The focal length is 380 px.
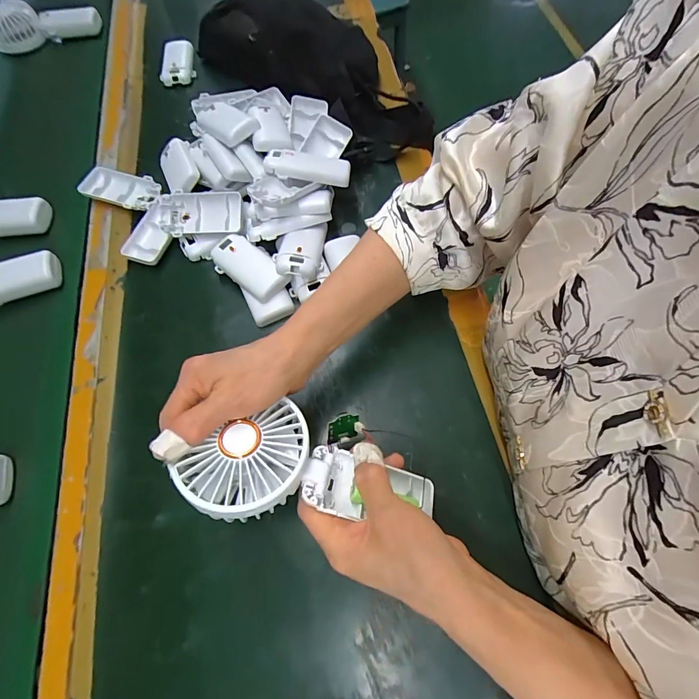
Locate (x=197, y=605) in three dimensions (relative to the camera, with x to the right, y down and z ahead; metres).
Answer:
(-0.119, 0.200, 0.294)

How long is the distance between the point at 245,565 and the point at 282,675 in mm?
79

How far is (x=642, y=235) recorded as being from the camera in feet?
0.566

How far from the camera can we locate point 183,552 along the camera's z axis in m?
0.310

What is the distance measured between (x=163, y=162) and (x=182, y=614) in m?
0.485

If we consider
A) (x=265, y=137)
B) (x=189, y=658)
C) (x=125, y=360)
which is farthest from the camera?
(x=265, y=137)

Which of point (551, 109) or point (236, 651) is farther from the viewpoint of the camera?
point (236, 651)

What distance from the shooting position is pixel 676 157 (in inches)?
6.90

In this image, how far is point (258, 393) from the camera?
241mm

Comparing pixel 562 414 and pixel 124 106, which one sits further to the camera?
pixel 124 106

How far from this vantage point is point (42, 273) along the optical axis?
1.369 ft

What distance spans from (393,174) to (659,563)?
0.442 m

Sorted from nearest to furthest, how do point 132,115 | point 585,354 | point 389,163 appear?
1. point 585,354
2. point 389,163
3. point 132,115

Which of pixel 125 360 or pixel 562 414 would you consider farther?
pixel 125 360

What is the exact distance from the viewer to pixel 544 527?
0.753 ft

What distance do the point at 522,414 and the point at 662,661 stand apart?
133 millimetres

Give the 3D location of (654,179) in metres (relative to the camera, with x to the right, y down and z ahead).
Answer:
(0.151, -0.085, 0.186)

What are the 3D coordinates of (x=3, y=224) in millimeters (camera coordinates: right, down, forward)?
(-423, -153, 459)

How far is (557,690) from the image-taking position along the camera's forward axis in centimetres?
19.3

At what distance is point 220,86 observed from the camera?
609 millimetres

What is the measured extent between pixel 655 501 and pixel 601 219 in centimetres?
15.1

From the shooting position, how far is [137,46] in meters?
0.588

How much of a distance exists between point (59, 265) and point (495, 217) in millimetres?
474
